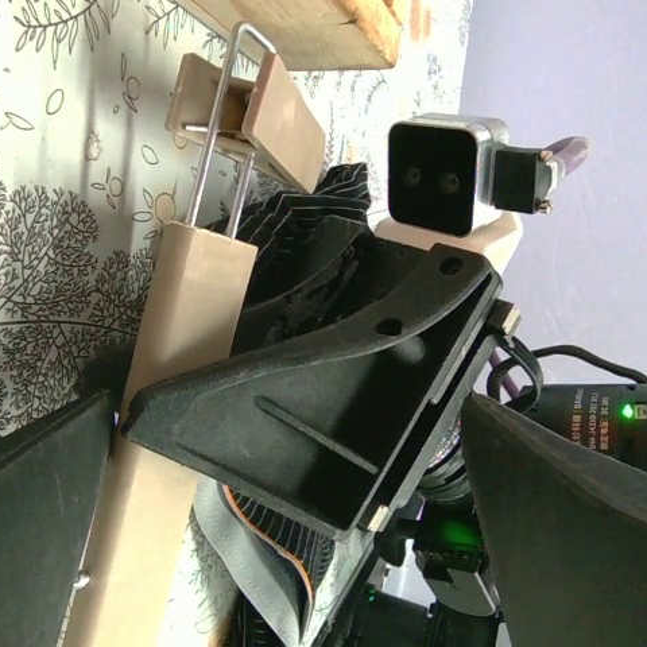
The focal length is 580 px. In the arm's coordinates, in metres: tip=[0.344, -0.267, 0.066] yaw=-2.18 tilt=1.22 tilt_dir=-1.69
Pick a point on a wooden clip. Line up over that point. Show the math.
Wooden clip: pixel (271, 131)
Going straight down, the gripper lands at: (254, 397)
Offset right in the image ≈ 0.023 m
Offset up in the image ≈ 0.065 m
Image right, in the arm's axes = (cos(yaw), sin(yaw)) = (cos(-2.18), sin(-2.18)) = (-0.572, -0.820)
Image up, in the arm's axes = (-sin(yaw), cos(yaw)) = (0.820, -0.572)
Move = offset right · image right + offset up · image up = 0.023 · (-0.572, -0.820) + 0.065 · (0.820, -0.572) = (0.040, -0.056) m
Goal = tip + move = (0.344, -0.267) + (0.040, -0.056) = (0.384, -0.323) m
Length of the move = √(0.040² + (-0.056)²) = 0.069 m
Lined up to begin with (within 0.02 m)? 0.069 ≥ 0.02, so no
